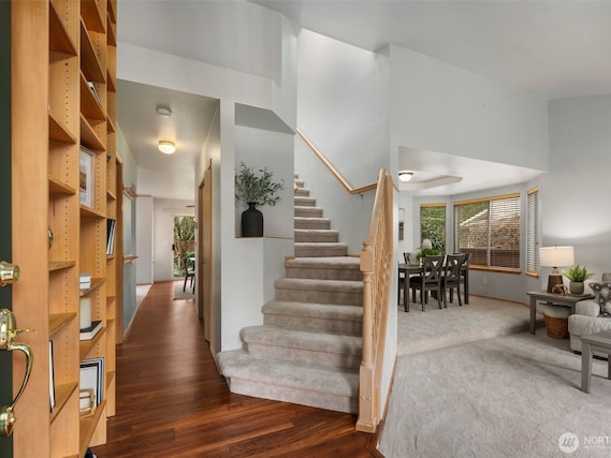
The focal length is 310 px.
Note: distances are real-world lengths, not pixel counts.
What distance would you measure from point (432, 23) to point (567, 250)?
3475 mm

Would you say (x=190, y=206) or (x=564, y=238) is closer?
(x=564, y=238)

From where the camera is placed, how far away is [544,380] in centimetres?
286

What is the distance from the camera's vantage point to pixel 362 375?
80.1 inches

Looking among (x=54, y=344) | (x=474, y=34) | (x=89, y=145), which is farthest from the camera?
(x=474, y=34)

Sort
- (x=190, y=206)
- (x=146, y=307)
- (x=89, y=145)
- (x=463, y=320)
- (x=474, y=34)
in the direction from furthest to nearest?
1. (x=190, y=206)
2. (x=146, y=307)
3. (x=463, y=320)
4. (x=474, y=34)
5. (x=89, y=145)

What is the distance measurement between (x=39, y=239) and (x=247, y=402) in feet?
6.39

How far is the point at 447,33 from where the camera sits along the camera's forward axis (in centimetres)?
324

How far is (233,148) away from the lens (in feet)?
9.52

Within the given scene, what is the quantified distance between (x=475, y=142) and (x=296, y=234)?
2.67 meters

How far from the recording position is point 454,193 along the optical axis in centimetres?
714

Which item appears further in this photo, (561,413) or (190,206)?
(190,206)

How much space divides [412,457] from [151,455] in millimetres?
1557

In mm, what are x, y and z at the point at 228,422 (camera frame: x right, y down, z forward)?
(-526, 1322, 2127)

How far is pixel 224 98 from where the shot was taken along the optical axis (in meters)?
2.87

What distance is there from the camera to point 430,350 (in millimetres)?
3617

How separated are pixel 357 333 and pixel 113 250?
2037mm

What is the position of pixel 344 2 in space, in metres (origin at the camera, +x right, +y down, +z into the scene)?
(0.38, -2.17, 2.95)

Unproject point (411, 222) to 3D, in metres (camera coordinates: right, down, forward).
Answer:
(2.70, -0.16, 7.74)

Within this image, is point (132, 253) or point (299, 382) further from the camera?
point (132, 253)

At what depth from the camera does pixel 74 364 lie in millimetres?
1368

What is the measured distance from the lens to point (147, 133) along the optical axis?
3.77 metres

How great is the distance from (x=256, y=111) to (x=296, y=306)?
197 cm
